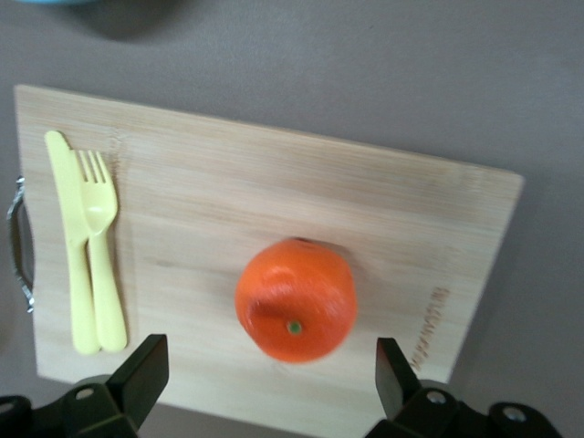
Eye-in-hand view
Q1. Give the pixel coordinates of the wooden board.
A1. (274, 202)

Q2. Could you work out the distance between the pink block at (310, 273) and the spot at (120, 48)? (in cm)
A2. I don't see any pink block in this image.

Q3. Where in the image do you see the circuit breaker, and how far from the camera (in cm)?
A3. I don't see any circuit breaker in this image.

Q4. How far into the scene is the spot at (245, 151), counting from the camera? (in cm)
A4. Approximately 22.8 cm.

